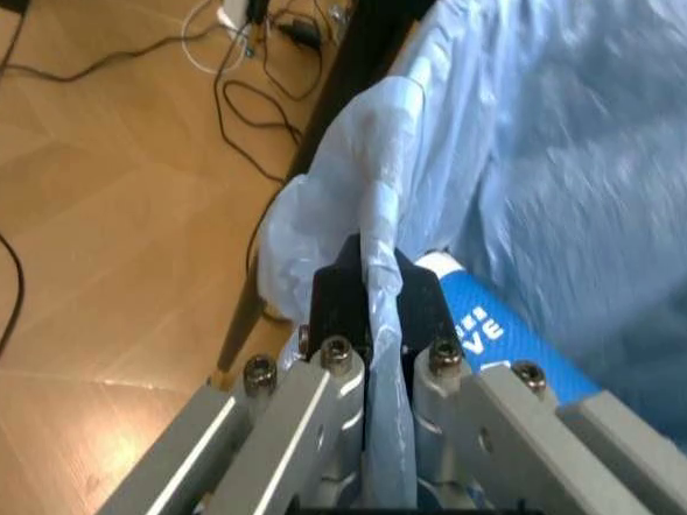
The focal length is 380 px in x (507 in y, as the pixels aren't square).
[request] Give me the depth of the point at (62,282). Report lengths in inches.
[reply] 29.7 inches
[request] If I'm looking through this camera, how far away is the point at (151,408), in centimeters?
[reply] 74.0 centimeters
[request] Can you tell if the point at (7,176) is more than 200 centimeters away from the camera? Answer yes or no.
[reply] No
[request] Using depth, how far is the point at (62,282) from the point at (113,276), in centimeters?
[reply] 9.1 centimeters
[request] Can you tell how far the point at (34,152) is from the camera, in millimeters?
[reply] 821 millimeters
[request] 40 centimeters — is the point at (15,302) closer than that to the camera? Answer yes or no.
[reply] No
